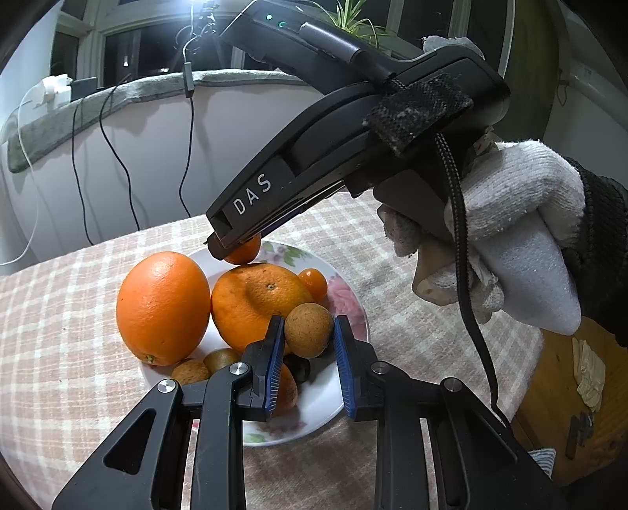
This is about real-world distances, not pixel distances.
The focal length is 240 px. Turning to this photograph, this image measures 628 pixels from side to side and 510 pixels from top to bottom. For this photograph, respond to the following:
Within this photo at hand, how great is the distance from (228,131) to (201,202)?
0.16 metres

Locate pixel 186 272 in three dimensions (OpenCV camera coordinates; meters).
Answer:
(-0.074, 0.008, 0.133)

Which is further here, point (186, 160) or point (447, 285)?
point (186, 160)

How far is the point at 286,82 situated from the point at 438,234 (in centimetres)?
44.5

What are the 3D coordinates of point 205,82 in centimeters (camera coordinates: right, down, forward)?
(-17.6, -30.4, 30.1)

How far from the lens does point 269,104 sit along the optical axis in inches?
15.59

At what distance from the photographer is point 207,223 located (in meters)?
0.29

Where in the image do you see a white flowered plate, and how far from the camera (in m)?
(355,309), 0.189 m

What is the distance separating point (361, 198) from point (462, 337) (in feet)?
0.91

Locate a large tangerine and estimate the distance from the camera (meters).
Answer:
[255,302], 0.143 meters

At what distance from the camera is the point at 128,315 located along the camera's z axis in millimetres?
103

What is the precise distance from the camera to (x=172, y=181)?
0.41 m

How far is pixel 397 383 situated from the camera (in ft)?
0.22

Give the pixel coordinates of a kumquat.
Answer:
(314, 283)

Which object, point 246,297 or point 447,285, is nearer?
point 447,285

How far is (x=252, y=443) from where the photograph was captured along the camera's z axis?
0.10 m

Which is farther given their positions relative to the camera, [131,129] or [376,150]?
[131,129]

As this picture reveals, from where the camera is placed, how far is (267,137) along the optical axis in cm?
44.4

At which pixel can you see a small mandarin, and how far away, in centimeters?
(245, 253), 16.6 centimeters

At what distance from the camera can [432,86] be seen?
0.144ft

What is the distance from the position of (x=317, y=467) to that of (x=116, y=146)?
1.717 feet

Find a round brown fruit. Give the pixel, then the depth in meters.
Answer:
(308, 329), 0.119 meters
